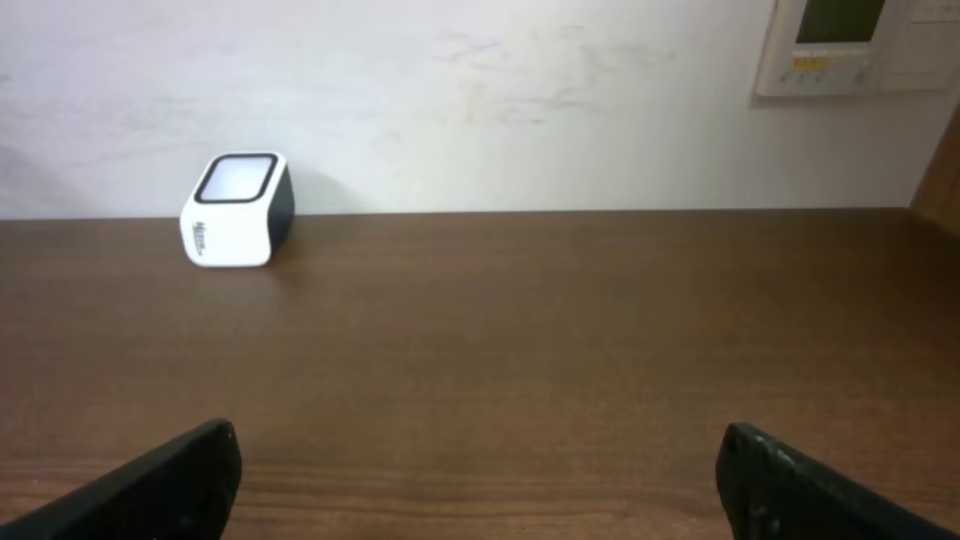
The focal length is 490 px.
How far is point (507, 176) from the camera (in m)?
0.61
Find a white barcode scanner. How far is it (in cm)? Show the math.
Pixel: (237, 209)
Edges: (183, 210), (293, 210)
Size in pixels = 293 − 183 = 110 px
Physical size ≈ 11.5 cm
Depth = focal length × physical size / size in pixels = 490 × 11.5 / 110 = 51.2 cm
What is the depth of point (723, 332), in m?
0.41
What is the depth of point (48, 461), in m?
0.30
